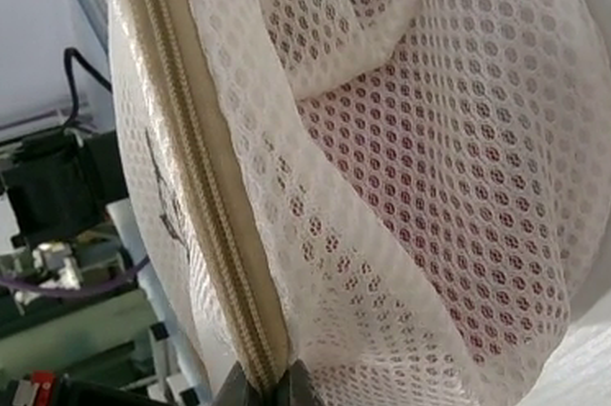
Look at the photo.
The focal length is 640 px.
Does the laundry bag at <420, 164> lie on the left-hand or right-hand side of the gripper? Should be right.
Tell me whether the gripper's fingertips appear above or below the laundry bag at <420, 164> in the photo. In the photo, the gripper's fingertips are below the laundry bag at <420, 164>.
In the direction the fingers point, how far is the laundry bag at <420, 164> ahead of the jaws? Close to 5.0 centimetres.
